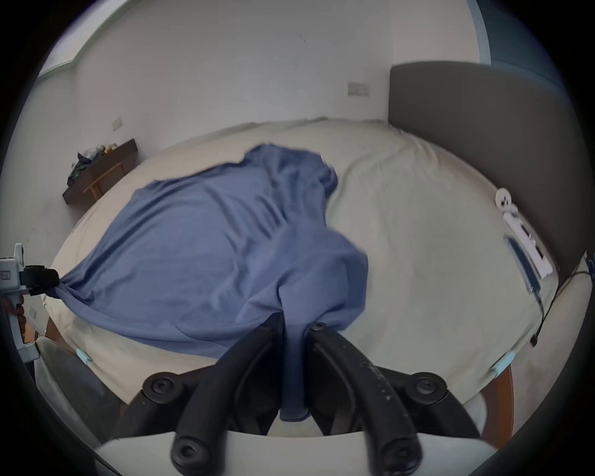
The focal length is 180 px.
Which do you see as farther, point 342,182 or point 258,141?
point 258,141

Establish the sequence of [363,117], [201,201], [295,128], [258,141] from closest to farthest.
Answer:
[201,201] < [258,141] < [295,128] < [363,117]

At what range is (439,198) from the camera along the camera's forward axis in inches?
12.41

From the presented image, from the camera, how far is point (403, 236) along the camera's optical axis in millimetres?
244

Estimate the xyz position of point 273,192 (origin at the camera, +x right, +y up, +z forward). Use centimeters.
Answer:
(-4.3, 8.3, 30.7)

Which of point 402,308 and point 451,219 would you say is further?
point 451,219

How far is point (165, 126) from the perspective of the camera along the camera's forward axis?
3.336ft

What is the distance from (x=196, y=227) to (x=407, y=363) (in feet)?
1.144

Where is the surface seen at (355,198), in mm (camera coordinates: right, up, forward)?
(111, 77, 317)

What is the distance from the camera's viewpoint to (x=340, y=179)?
0.371m

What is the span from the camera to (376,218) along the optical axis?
0.902 feet

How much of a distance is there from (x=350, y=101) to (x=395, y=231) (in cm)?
132.0

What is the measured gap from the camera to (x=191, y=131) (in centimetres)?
110.6

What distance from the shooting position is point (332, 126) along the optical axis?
0.860 m

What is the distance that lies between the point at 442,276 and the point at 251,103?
1.452m

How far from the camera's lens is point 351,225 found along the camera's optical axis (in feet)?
0.873

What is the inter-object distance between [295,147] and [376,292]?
1.768 ft

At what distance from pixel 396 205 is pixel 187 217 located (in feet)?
1.305

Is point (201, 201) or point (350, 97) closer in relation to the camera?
point (201, 201)

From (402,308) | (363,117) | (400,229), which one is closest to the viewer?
(402,308)

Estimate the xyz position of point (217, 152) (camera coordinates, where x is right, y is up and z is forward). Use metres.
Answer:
(-0.338, 0.362, 0.635)

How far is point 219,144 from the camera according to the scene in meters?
0.744

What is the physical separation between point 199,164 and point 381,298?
685 mm
